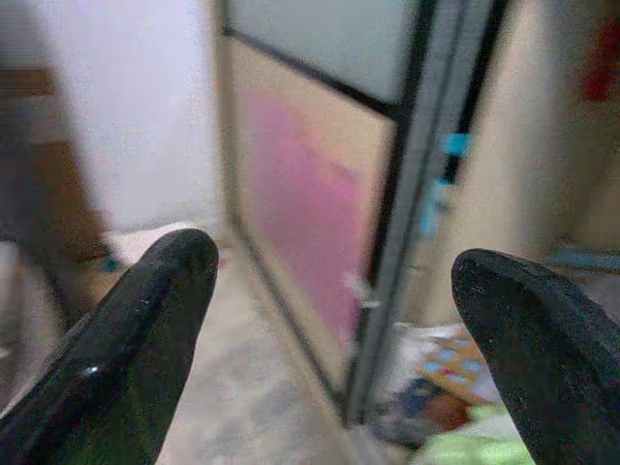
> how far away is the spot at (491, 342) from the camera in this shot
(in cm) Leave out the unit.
8.7
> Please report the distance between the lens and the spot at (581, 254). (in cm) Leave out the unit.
79.2
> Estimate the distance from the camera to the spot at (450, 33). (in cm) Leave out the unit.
41.5
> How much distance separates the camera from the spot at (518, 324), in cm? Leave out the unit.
7.6
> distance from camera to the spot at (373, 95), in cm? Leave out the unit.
51.1
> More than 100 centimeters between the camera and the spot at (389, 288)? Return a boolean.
False
